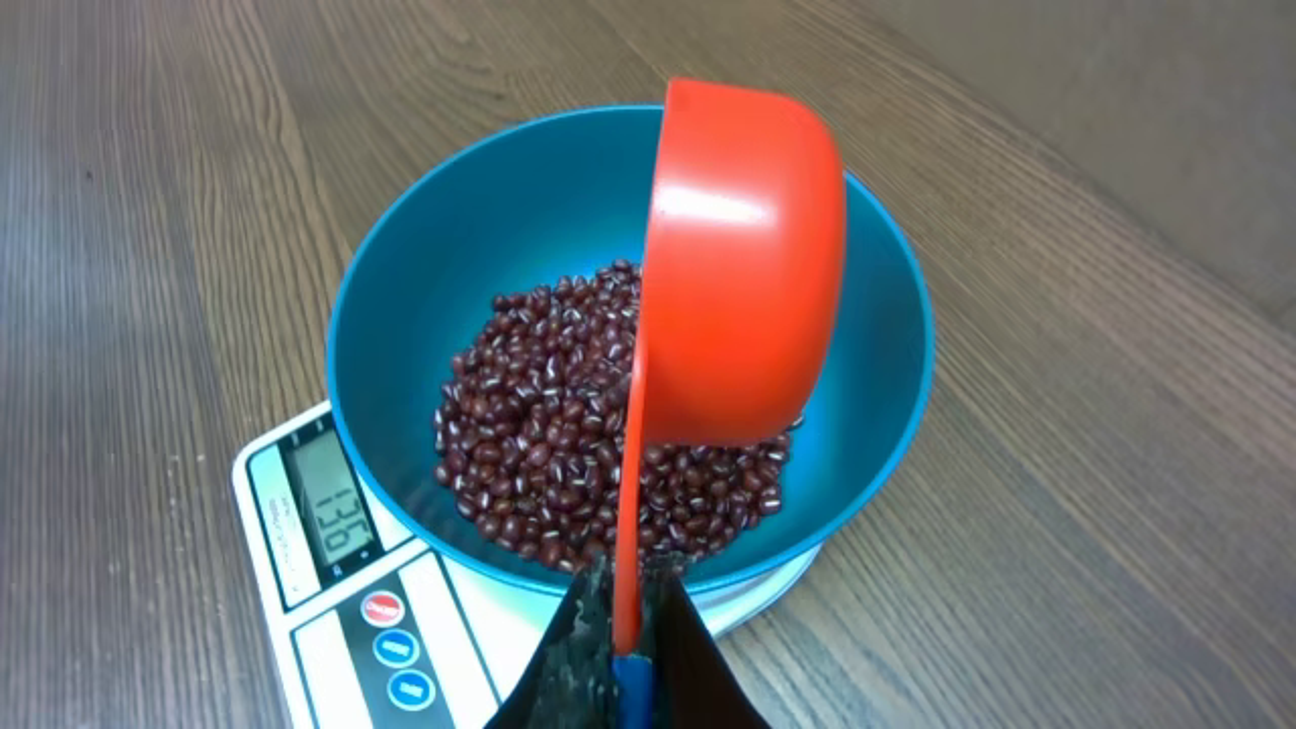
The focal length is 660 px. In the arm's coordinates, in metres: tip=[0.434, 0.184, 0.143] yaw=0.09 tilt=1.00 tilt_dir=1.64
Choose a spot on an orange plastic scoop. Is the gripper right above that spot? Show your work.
Orange plastic scoop: pixel (744, 246)
Spot straight below the gripper: (629, 703)
Gap right in the image ≈ 0.014 m
Gap up in the image ≈ 0.047 m
Image right, in the arm's axes = (cos(yaw), sin(yaw)) = (cos(0.09), sin(0.09)) = (0.996, 0.090)
Image up, in the arm's axes = (-sin(yaw), cos(yaw)) = (-0.090, 0.996)
Move = gap right × image right + gap up × image up = 0.014 × (0.996, 0.090) + 0.047 × (-0.090, 0.996) = (0.010, 0.048) m
Target = tip + move = (0.434, 0.184) + (0.010, 0.048) = (0.444, 0.232) m
Distance to move = √(0.010² + 0.048²) = 0.049 m
Lined up (within 0.02 m)? 0.049 ≥ 0.02, so no
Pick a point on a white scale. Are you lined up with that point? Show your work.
White scale: pixel (408, 634)
Spot straight below the gripper: (629, 703)
Gap right in the image ≈ -0.074 m
Gap up in the image ≈ 0.018 m
Image right, in the arm's axes = (cos(yaw), sin(yaw)) = (cos(0.09), sin(0.09)) = (0.996, 0.090)
Image up, in the arm's axes = (-sin(yaw), cos(yaw)) = (-0.090, 0.996)
Move = gap right × image right + gap up × image up = -0.074 × (0.996, 0.090) + 0.018 × (-0.090, 0.996) = (-0.075, 0.011) m
Target = tip + move = (0.434, 0.184) + (-0.075, 0.011) = (0.359, 0.195) m
Distance to move = √((-0.075)² + 0.011²) = 0.076 m
Lined up (within 0.02 m)? 0.076 ≥ 0.02, so no
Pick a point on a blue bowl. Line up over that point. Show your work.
Blue bowl: pixel (523, 213)
Spot straight below the gripper: (629, 703)
Gap right in the image ≈ -0.043 m
Gap up in the image ≈ 0.156 m
Image right, in the arm's axes = (cos(yaw), sin(yaw)) = (cos(0.09), sin(0.09)) = (0.996, 0.090)
Image up, in the arm's axes = (-sin(yaw), cos(yaw)) = (-0.090, 0.996)
Move = gap right × image right + gap up × image up = -0.043 × (0.996, 0.090) + 0.156 × (-0.090, 0.996) = (-0.057, 0.152) m
Target = tip + move = (0.434, 0.184) + (-0.057, 0.152) = (0.377, 0.336) m
Distance to move = √((-0.057)² + 0.152²) = 0.162 m
Lined up before moving (within 0.02 m)? 0.162 ≥ 0.02, so no
